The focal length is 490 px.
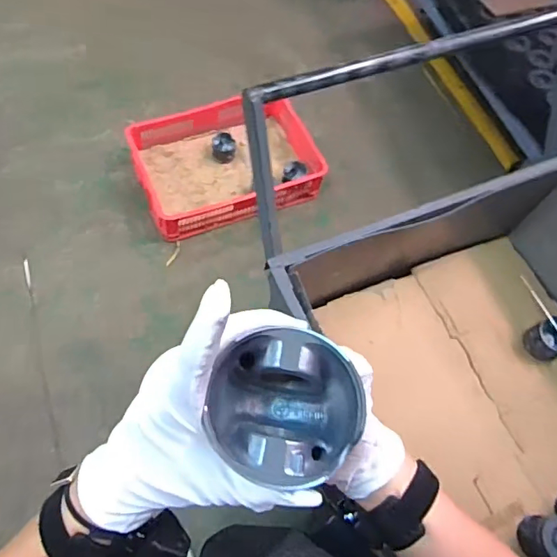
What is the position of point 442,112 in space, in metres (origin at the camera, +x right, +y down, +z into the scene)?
(0.611, -0.632, 1.933)

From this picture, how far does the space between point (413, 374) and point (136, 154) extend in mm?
1089

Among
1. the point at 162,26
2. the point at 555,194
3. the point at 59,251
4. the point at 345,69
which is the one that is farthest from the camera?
the point at 162,26

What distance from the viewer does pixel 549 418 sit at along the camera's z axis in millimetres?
1144

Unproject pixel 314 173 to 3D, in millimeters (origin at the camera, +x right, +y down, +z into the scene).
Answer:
(114, -358, 1684)

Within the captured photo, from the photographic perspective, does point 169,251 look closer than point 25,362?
No

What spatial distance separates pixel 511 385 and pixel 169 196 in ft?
3.805

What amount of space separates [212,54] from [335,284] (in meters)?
1.368

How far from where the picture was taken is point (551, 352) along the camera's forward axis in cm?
116.9

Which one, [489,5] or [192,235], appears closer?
[192,235]

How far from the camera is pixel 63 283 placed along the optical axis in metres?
1.546

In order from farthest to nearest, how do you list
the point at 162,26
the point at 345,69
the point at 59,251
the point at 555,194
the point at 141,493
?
the point at 162,26
the point at 59,251
the point at 555,194
the point at 345,69
the point at 141,493

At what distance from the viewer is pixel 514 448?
1116mm

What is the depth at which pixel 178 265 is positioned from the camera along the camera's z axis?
1.630 metres

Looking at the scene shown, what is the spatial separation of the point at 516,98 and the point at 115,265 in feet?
4.910

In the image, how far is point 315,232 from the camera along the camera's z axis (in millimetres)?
1744

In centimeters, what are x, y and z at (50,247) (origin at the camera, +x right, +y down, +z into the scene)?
(-78.5, -10.6, 161.6)

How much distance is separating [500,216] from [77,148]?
1484mm

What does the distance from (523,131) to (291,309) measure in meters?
1.363

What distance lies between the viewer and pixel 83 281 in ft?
5.152

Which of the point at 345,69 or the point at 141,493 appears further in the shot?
the point at 345,69

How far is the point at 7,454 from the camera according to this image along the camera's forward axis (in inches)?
50.22

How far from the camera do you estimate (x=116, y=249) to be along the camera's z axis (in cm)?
163.7
